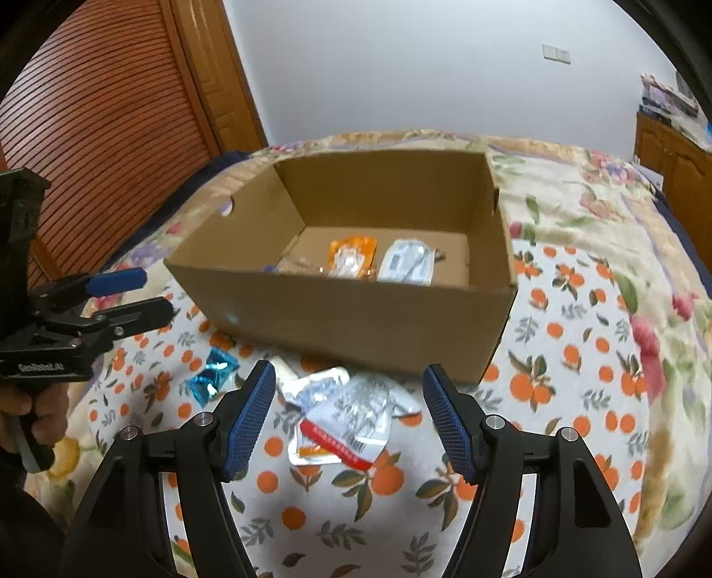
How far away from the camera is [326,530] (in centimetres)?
15.3

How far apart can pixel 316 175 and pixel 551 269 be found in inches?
13.88

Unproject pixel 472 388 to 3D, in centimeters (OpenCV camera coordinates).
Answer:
(11.0, 8.3, 21.5)

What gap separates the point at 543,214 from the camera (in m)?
0.40

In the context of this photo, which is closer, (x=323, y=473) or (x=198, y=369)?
(x=323, y=473)

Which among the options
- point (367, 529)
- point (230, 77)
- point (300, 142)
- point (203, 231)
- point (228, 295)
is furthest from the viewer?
point (230, 77)

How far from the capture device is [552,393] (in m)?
0.19

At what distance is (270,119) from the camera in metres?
1.63

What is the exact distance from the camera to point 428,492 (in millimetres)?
162

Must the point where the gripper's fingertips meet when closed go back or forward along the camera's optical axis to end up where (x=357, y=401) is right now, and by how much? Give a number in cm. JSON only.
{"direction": "forward", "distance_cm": 8.2}

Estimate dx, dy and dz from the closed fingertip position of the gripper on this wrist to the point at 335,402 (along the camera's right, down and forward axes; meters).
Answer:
(-0.012, 0.052, 0.084)

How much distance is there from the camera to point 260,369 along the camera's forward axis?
10.7 centimetres

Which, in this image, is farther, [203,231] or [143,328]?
[203,231]

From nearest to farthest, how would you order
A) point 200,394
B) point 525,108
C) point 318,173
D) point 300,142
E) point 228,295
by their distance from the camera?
point 228,295 < point 200,394 < point 318,173 < point 300,142 < point 525,108

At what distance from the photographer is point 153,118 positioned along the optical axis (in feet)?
1.82

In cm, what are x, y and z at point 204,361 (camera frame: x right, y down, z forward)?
(-17.6, 8.1, 29.5)

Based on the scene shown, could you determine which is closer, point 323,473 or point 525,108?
point 323,473

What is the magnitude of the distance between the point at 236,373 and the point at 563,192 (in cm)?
71.0

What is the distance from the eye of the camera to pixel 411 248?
330 mm

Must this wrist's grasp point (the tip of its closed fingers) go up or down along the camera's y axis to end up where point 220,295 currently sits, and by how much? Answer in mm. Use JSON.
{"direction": "up", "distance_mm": 36}

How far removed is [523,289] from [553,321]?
55mm

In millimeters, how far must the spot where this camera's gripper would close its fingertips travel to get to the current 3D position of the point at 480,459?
77

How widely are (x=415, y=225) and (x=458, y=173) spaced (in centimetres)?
10.3

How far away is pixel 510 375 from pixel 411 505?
143 mm

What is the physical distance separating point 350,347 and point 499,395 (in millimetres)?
140

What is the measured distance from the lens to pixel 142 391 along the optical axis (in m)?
0.27

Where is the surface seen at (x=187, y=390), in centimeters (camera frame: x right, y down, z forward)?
(-18.9, 11.2, 26.8)
